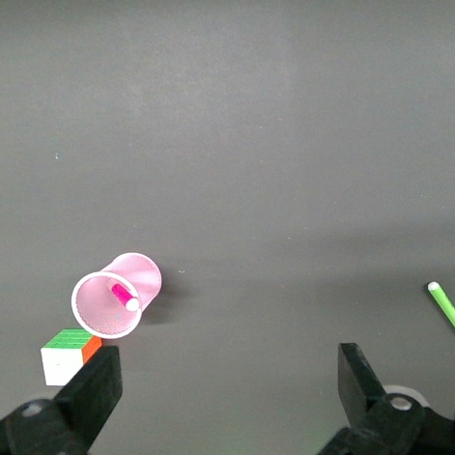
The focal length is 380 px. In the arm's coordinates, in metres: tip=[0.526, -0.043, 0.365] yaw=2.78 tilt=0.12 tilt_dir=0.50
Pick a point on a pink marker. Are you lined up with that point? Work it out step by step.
Pink marker: at (131, 304)
Where the gripper would land: (268, 223)
Gap right in the picture ≈ -0.161 m
Gap up in the picture ≈ -0.080 m
Picture right, in the arm's axes = (cos(yaw), sin(yaw)) = (cos(2.78), sin(2.78)) = (-0.935, 0.354)
Picture up, in the arm's axes = (-sin(yaw), cos(yaw)) = (-0.354, -0.935)
Move = gap right × picture right + gap up × picture up = -0.161 × (-0.935, 0.354) + (-0.080) × (-0.354, -0.935) = (0.179, 0.018) m
Goal = tip + move = (0.526, -0.043) + (0.179, 0.018) = (0.705, -0.025) m
Length of the move = √(0.179² + 0.018²) = 0.180 m
Lined up (within 0.02 m)? 0.180 ≥ 0.02, so no
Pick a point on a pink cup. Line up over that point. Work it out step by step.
Pink cup: at (110, 298)
Where the gripper would land: (268, 223)
Gap right in the picture ≈ -0.220 m
Gap up in the picture ≈ -0.097 m
Picture right, in the arm's axes = (cos(yaw), sin(yaw)) = (cos(2.78), sin(2.78)) = (-0.935, 0.354)
Picture up, in the arm's axes = (-sin(yaw), cos(yaw)) = (-0.354, -0.935)
Move = gap right × picture right + gap up × picture up = -0.220 × (-0.935, 0.354) + (-0.097) × (-0.354, -0.935) = (0.240, 0.013) m
Goal = tip + move = (0.526, -0.043) + (0.240, 0.013) = (0.766, -0.030) m
Length of the move = √(0.240² + 0.013²) = 0.240 m
Lined up before moving (within 0.02 m)? 0.240 ≥ 0.02, so no
